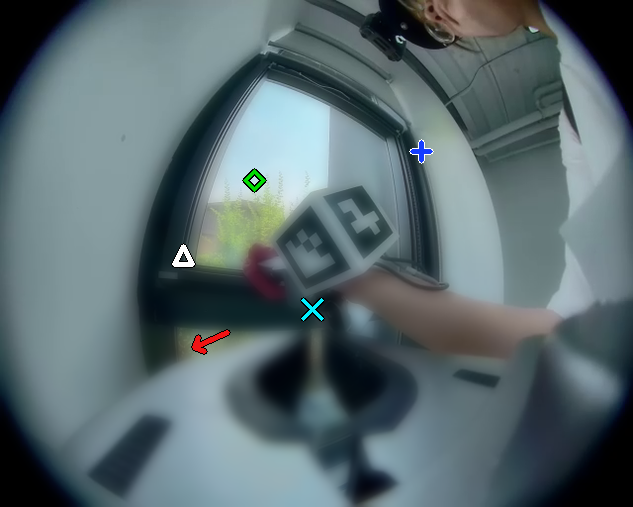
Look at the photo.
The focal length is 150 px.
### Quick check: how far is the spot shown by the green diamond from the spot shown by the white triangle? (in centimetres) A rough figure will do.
25 centimeters

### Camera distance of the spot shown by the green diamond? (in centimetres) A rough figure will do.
34 centimeters

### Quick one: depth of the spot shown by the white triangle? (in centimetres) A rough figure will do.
19 centimeters

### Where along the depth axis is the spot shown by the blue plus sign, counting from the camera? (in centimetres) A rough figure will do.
52 centimeters

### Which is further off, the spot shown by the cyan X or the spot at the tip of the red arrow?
The spot at the tip of the red arrow

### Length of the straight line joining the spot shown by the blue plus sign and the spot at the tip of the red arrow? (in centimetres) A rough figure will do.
111 centimeters

